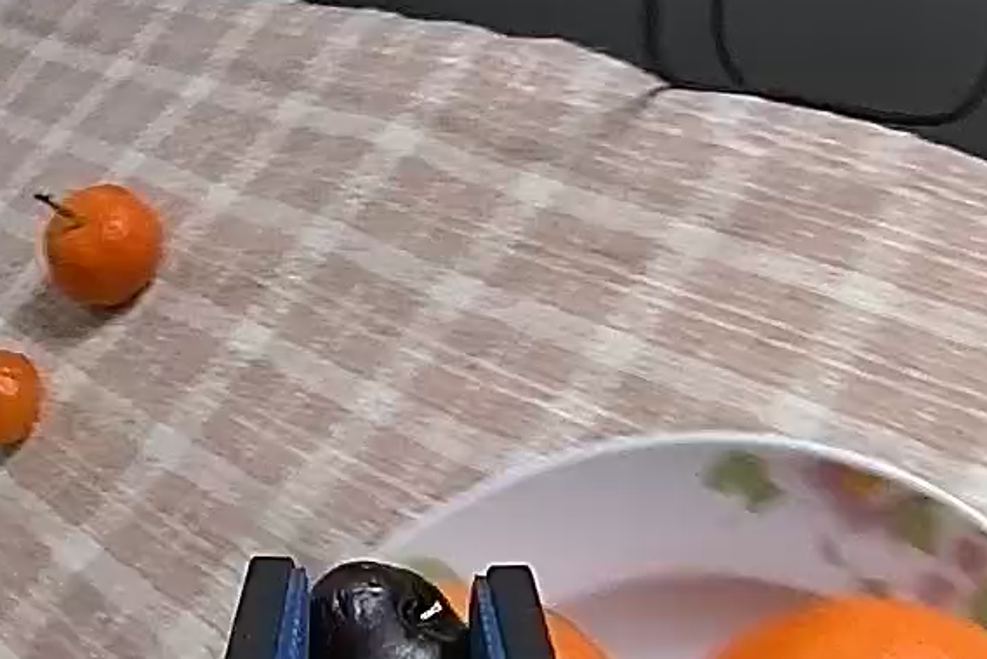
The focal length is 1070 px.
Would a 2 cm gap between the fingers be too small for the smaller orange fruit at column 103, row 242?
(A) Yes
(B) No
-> A
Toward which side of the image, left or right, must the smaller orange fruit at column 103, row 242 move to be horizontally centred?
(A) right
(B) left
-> A
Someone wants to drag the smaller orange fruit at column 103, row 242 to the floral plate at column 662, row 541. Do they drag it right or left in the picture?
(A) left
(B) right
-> B
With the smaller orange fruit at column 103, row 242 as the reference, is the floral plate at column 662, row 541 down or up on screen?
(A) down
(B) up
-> A
